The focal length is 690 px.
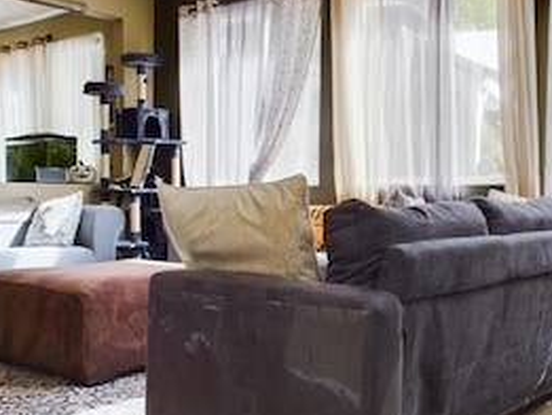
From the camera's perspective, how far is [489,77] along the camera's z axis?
4.44 meters

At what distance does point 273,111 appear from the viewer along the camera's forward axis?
571cm

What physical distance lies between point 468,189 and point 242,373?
322cm

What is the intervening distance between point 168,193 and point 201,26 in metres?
4.51

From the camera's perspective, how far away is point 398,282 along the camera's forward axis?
1.64m

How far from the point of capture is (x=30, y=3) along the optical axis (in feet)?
19.4

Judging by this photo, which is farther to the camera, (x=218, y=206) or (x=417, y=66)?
(x=417, y=66)

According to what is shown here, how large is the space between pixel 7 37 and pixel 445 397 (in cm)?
627

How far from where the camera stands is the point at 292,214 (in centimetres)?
191

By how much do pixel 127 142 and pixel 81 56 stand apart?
1.23 m

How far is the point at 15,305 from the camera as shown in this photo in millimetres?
3402

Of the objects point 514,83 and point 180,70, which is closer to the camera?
point 514,83

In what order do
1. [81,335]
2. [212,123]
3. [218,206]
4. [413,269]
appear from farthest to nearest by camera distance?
[212,123] → [81,335] → [218,206] → [413,269]

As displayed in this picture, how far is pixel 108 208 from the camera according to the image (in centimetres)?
560

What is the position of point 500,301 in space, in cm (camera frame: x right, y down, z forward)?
(69, 29, 204)

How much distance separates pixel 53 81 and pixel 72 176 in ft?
3.40

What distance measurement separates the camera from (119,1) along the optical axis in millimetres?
6515

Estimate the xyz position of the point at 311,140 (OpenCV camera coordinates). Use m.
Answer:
(0.31, -0.54, 5.61)

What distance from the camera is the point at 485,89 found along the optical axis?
14.7 feet

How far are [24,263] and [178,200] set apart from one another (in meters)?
3.33

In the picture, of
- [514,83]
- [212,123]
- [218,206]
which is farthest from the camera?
[212,123]

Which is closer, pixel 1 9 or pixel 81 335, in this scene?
pixel 81 335

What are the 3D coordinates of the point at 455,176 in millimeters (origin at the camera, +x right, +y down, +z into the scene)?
(1239, -211, 4596)
